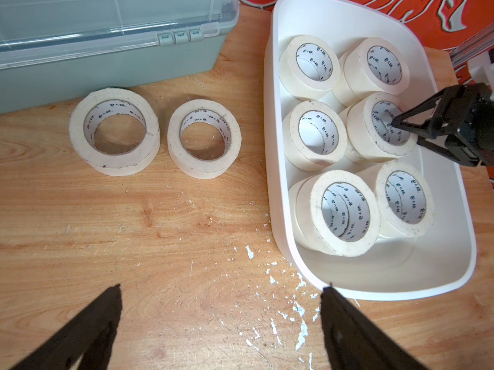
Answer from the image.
Looking down the gripper's axis, the fingertips are behind the white storage box seen at 407,269 by 18 centimetres.
The distance separating the cream tape roll seen at 398,185 from the fingertips is 41 centimetres.
Measured against the claw, the white storage box seen at 407,269 lies right.
